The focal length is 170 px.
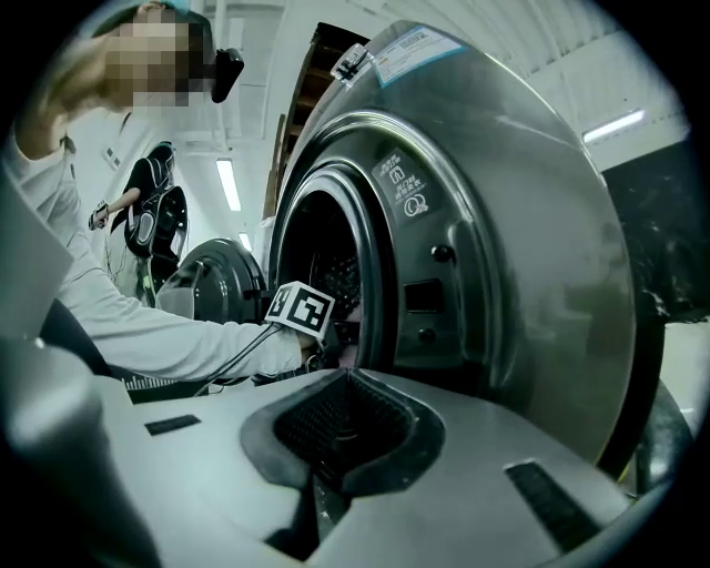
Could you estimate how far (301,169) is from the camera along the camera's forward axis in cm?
24.5

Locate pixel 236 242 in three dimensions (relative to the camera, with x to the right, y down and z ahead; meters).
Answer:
(-0.361, -0.135, 0.454)

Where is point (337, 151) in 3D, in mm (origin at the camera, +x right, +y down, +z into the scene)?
(-16, -147, 154)

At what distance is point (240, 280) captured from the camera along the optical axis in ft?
1.341

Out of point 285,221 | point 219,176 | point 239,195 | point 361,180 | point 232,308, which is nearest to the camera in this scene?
point 361,180

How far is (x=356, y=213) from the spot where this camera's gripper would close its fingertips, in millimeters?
111

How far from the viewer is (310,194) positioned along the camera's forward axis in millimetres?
225

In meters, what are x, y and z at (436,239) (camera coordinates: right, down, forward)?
(0.043, -0.024, 0.080)

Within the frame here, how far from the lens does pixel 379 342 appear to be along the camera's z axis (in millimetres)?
112

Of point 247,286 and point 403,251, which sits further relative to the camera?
point 247,286

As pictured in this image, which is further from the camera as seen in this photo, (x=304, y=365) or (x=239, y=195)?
(x=239, y=195)

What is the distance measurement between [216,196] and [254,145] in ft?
4.088

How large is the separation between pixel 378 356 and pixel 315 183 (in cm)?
21.2

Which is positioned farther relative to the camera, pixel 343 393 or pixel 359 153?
pixel 359 153

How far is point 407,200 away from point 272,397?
0.127 meters

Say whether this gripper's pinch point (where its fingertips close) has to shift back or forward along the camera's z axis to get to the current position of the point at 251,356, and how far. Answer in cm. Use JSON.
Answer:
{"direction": "forward", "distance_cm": 9.9}

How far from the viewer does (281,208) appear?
0.340 meters

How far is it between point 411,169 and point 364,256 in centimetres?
6.5

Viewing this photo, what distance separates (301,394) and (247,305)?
1.356ft

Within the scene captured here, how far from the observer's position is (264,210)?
1816 mm

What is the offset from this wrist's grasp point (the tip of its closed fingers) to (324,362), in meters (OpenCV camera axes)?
(-0.035, 0.061, 0.129)

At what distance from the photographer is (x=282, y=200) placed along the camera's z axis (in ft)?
1.062

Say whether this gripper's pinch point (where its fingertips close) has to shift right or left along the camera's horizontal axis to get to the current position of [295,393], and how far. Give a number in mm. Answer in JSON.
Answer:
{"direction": "left", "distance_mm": 21}

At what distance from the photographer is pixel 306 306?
0.745ft

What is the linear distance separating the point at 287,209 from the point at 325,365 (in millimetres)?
309

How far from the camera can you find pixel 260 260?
37.65 inches

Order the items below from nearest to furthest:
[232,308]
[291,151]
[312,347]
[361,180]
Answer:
[361,180], [312,347], [232,308], [291,151]
